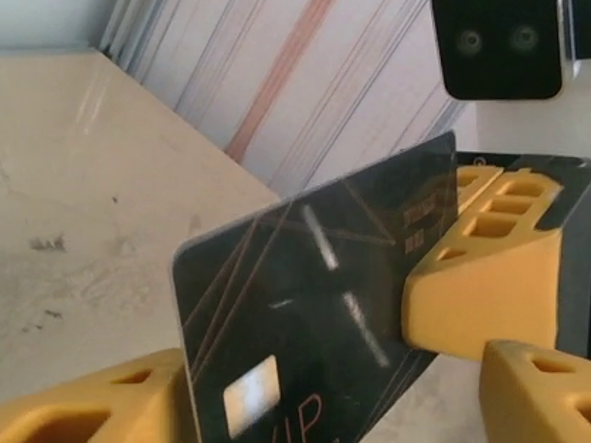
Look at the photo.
Q1. What lateral correction lines the TCP up with the black VIP credit card located at (x=291, y=292), in m?
A1. left: 0.007

